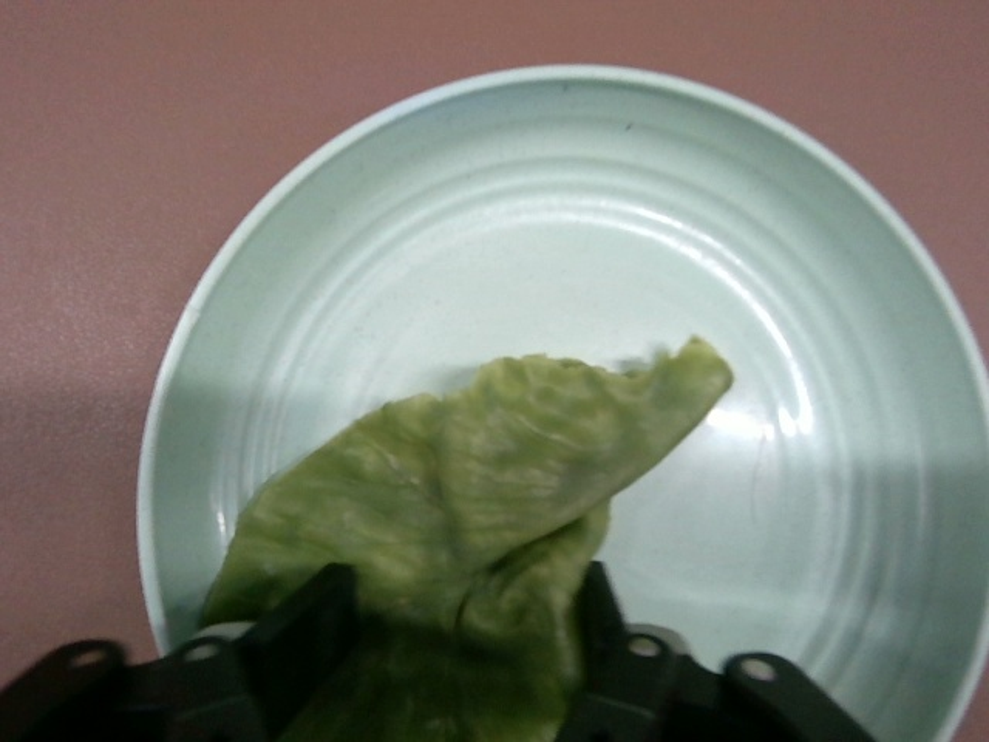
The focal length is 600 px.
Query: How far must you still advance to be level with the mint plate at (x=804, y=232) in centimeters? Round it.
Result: 1 centimetre.
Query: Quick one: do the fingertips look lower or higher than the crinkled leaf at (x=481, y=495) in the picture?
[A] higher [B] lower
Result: [B]
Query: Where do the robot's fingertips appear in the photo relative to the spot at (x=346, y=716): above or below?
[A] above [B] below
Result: [A]
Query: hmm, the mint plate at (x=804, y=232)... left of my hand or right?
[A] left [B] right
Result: [B]
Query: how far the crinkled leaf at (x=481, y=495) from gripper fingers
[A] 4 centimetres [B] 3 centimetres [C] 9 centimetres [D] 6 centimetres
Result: [A]
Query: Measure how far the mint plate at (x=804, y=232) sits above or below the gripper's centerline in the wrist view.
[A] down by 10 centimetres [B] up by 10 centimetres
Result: [B]
